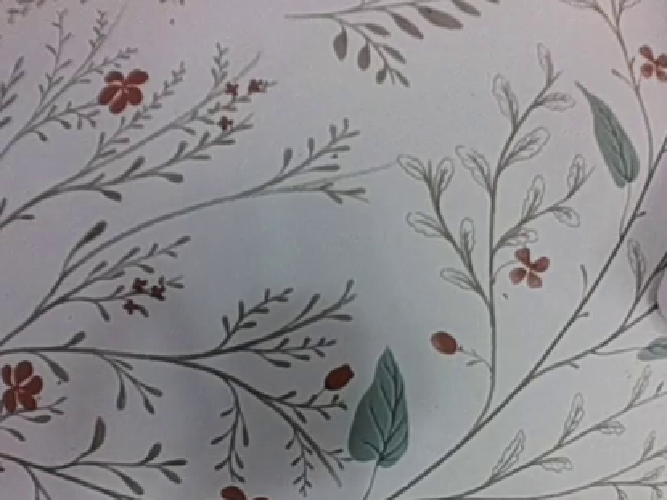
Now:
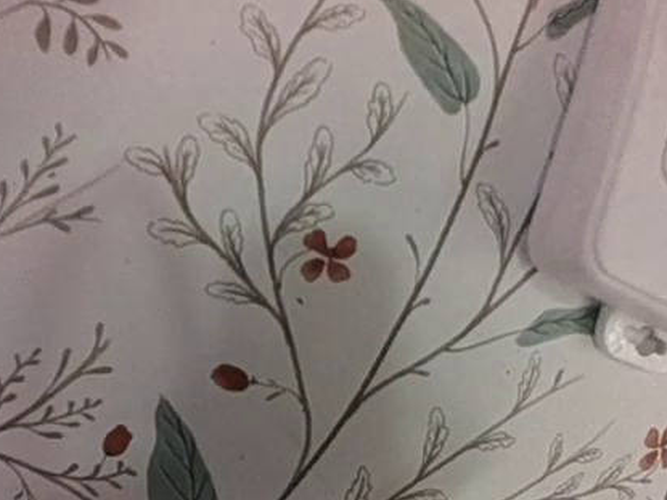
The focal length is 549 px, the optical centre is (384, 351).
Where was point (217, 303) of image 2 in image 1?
[447, 284]
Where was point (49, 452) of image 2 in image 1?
[272, 377]
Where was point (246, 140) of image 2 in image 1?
[487, 172]
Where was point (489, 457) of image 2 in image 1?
[606, 439]
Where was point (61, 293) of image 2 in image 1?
[323, 249]
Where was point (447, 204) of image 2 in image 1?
[609, 249]
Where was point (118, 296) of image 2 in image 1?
[371, 262]
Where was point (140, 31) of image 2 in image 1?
[419, 69]
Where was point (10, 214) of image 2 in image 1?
[290, 176]
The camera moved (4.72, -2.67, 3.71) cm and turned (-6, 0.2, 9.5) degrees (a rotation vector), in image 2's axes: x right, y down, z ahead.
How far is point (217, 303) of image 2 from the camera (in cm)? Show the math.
Same point in image 1: (447, 284)
Lens distortion: small
With the camera's turn undone = (447, 284) rotated by (6, -0.2, -9.5) degrees = (429, 215)
Disparity in x = 429 − 217 = 212 px
Pixels from centre = 429 − 384 = 45 px
Depth = (focal length × move right − pixels from centre × move ahead) ÷ disparity = (549 × 4.72 − 45 × 3.71) ÷ 212 = (2591.28 − 166.95) ÷ 212 = 2424.33 ÷ 212 = 11.4 cm
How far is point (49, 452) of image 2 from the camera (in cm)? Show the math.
Same point in image 1: (272, 377)
Lens distortion: too large to triangulate
Estimated depth ≈ 11.0 cm
